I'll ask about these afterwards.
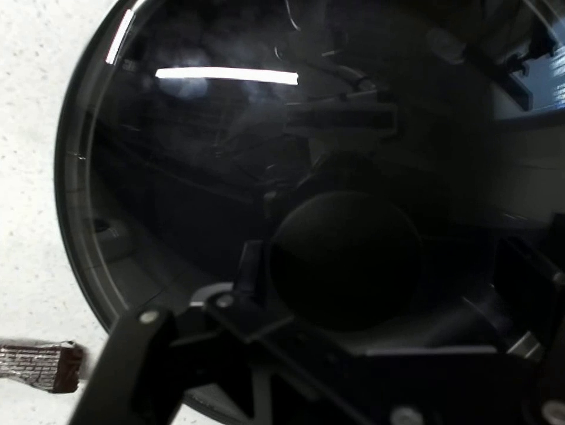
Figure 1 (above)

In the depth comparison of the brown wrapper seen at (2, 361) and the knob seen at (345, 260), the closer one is the knob.
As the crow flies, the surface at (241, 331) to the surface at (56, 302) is 263 mm.
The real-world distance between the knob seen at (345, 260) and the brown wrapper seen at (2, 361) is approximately 270 mm.
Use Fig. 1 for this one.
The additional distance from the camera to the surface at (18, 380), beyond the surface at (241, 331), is 202 mm.
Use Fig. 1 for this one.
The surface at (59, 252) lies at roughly 299 mm from the camera.
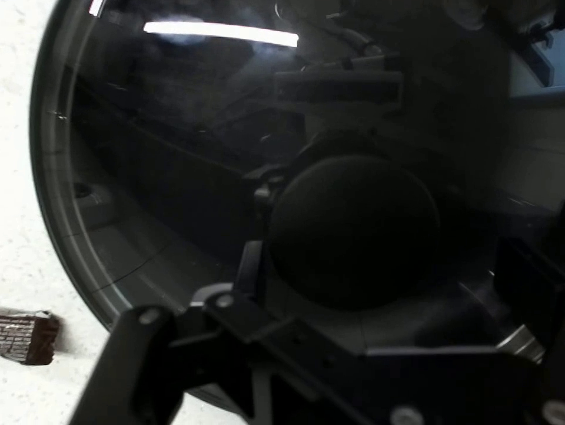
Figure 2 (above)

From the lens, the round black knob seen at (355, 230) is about 144 mm away.
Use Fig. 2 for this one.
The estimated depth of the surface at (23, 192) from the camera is 272 mm.
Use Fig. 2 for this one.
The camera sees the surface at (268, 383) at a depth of 94 mm.
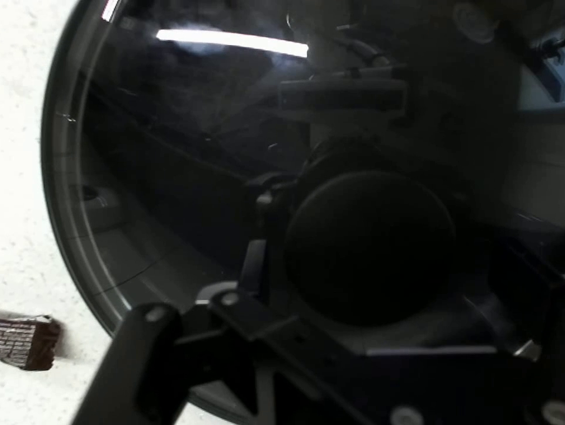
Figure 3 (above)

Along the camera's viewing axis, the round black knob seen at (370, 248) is 143 mm out.
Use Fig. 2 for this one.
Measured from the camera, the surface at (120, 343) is 99 mm away.
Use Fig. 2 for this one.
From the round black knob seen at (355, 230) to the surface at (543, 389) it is 78 mm.
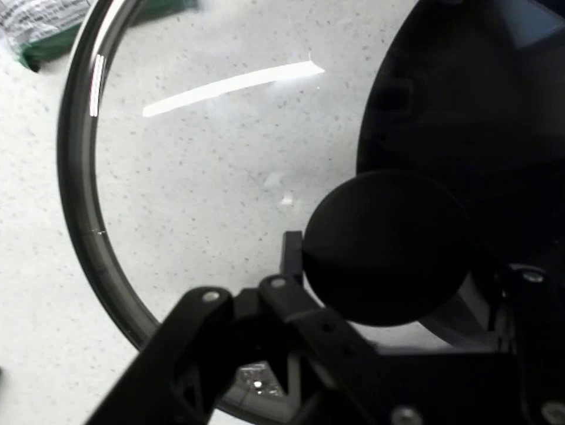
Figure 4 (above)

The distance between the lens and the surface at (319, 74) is 278 mm.
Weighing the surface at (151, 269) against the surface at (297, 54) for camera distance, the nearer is the surface at (297, 54).
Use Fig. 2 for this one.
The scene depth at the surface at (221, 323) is 105 mm.
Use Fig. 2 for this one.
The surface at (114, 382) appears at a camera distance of 87 mm.
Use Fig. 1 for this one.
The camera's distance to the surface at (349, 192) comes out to 147 mm.
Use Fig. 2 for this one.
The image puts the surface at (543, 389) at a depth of 73 mm.
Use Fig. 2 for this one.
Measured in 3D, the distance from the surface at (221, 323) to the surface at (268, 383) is 19 mm.
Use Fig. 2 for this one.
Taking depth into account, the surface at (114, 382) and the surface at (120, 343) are 13 mm apart.
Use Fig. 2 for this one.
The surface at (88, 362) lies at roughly 317 mm from the camera.
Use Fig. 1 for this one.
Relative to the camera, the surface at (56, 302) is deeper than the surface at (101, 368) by 221 mm.
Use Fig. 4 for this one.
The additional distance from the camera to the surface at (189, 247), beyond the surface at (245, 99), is 43 mm.
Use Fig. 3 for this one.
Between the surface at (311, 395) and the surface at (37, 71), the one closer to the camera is the surface at (311, 395).
